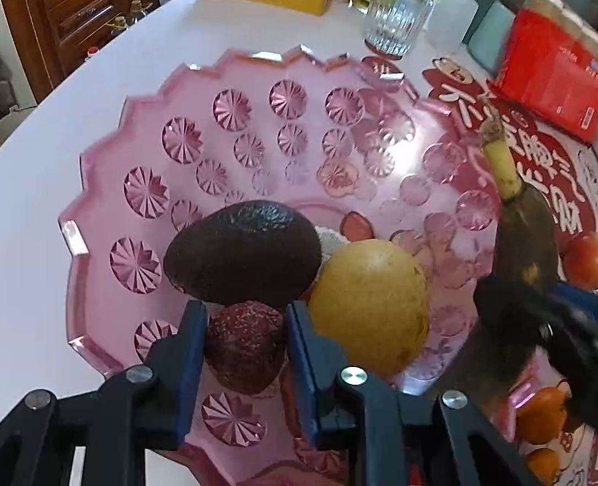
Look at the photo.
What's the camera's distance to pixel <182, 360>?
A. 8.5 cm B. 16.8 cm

A.

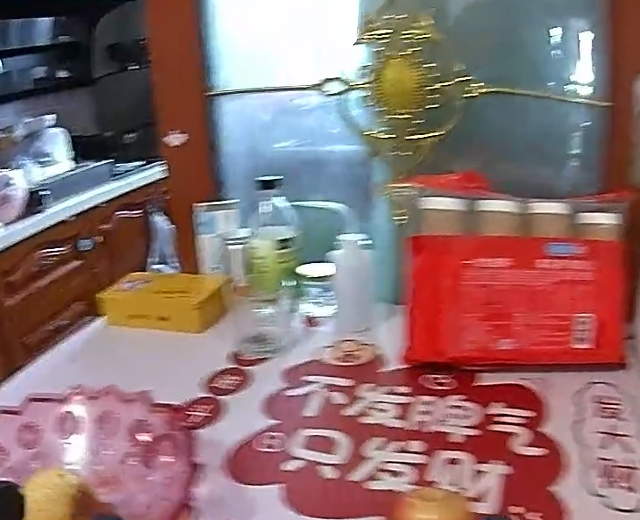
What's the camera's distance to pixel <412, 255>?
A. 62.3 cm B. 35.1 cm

A.

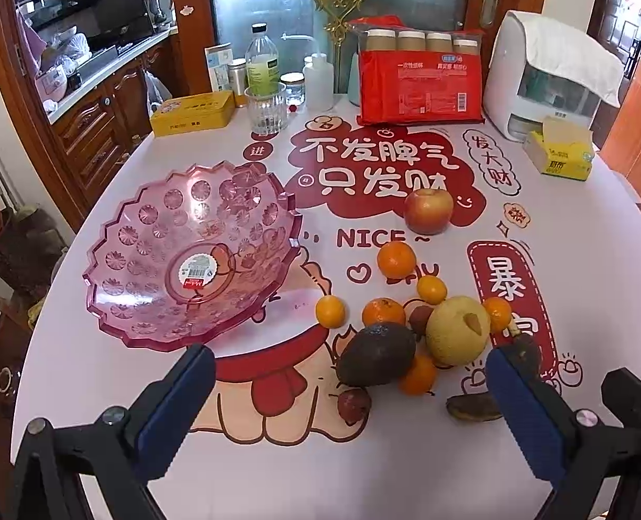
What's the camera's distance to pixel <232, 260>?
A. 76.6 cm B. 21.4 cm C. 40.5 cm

C.

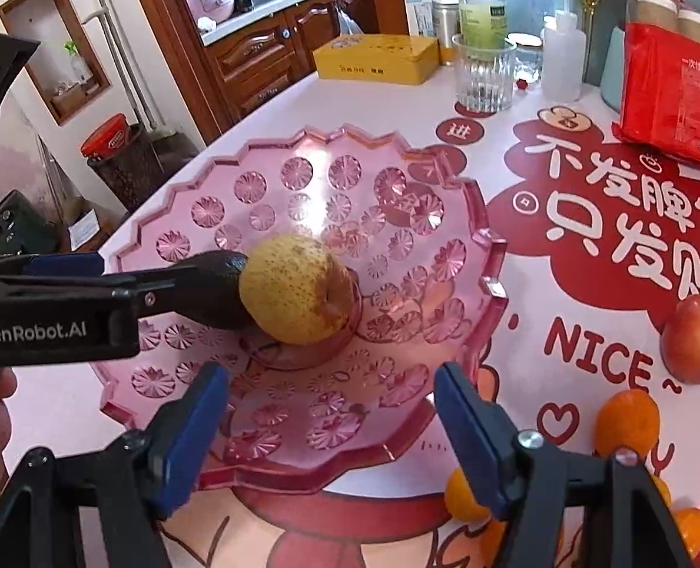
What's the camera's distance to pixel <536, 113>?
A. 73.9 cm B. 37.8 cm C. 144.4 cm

B.

